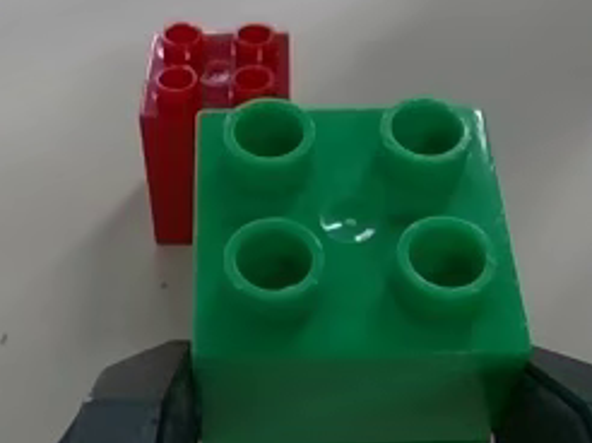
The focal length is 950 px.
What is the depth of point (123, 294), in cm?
21.3
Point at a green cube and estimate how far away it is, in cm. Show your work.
Pixel: (352, 294)
Edges: (196, 304), (523, 304)
Apparent span = 523 - 196 = 327 px
True span ≈ 3.2 cm
Depth = focal length × true span / apparent span = 950 × 3.2 / 327 = 9.3 cm
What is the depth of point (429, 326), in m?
0.090
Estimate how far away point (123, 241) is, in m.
0.224
